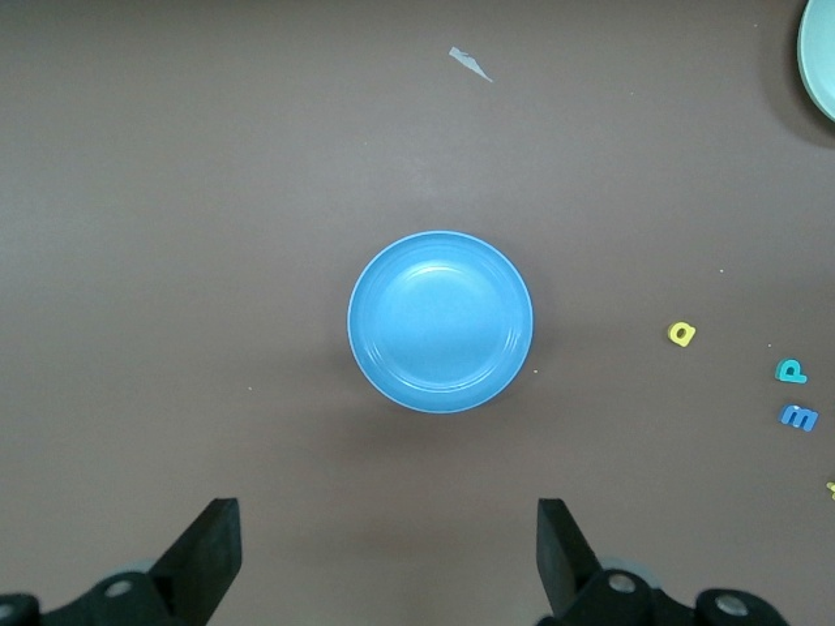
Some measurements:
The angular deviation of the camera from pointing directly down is 7 degrees.
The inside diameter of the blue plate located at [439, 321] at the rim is 18.6cm.
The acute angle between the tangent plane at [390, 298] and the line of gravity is 80 degrees.
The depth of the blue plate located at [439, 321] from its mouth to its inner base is 1.8cm.
